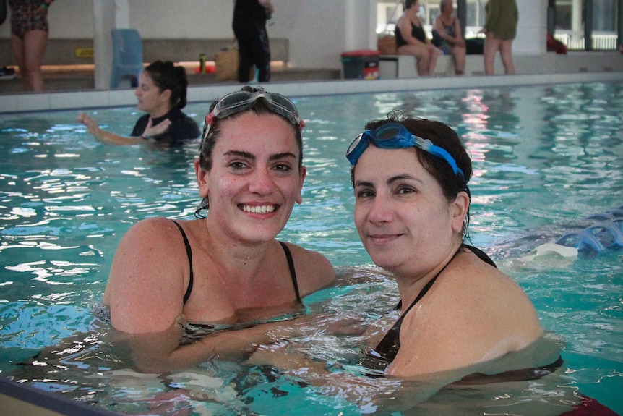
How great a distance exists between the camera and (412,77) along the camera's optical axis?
17.6 m

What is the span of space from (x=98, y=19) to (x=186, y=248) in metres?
12.6

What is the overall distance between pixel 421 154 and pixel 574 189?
15.6 ft

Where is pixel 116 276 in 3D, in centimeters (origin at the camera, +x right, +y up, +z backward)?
(-72, -25, -287)

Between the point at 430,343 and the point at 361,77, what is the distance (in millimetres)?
16385

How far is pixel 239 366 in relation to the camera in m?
2.81

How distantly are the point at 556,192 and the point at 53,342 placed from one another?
4653 mm

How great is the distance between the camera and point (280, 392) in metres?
2.66

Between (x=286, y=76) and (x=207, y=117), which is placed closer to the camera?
(x=207, y=117)

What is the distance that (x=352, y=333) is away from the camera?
10.4 ft

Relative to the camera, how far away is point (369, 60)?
18.3m

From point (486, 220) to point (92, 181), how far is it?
11.6 feet

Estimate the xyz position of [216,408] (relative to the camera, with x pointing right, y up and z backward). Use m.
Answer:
(-0.31, -0.65, -2.52)

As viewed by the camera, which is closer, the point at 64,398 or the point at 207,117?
the point at 64,398

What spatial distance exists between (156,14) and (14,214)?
12787mm

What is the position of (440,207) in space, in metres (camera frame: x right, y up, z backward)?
(0.40, 0.00, -2.42)

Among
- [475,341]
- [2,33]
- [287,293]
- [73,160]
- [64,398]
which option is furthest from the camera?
[2,33]

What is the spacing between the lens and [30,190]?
6.63m

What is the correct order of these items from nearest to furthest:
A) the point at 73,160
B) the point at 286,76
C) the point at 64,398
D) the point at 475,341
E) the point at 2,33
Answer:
the point at 64,398 → the point at 475,341 → the point at 73,160 → the point at 2,33 → the point at 286,76

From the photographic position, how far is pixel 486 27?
61.6 ft

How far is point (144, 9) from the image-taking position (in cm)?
1758

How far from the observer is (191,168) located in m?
7.78

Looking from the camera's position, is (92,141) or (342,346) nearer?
(342,346)
